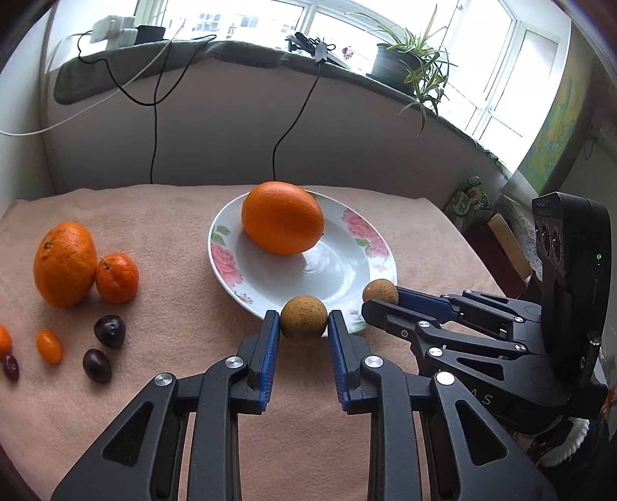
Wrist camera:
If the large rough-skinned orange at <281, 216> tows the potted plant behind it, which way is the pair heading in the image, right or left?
Left.
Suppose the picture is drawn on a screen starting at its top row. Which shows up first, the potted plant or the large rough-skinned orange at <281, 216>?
The potted plant.
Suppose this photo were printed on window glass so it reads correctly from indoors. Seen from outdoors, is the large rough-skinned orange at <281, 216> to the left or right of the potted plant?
Right.
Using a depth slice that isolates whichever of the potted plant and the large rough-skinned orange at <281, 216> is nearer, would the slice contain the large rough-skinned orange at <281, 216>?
Yes.
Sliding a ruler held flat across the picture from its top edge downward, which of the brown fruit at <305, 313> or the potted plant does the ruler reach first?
The potted plant.
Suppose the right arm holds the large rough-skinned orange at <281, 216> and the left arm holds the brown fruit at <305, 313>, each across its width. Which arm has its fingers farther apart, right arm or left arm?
Right arm.
